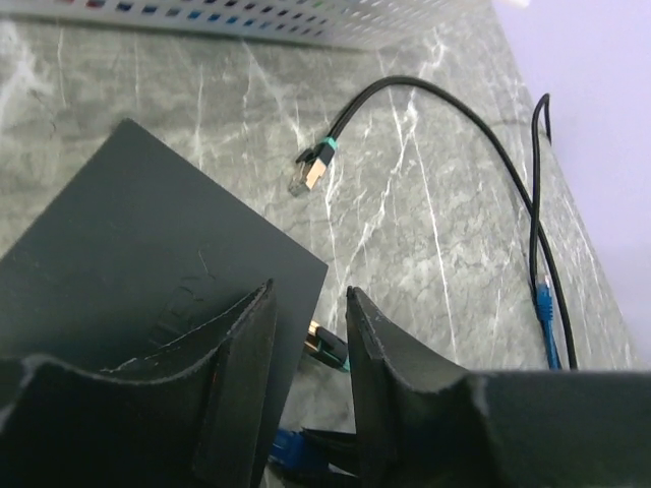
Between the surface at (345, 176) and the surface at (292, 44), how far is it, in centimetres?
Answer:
9 centimetres
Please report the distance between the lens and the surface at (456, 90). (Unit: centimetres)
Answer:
40 centimetres
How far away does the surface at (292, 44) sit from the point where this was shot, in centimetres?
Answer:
25 centimetres
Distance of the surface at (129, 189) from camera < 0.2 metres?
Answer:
yes
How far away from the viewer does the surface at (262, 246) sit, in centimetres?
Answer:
16 centimetres
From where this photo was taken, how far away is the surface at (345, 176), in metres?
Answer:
0.25 metres
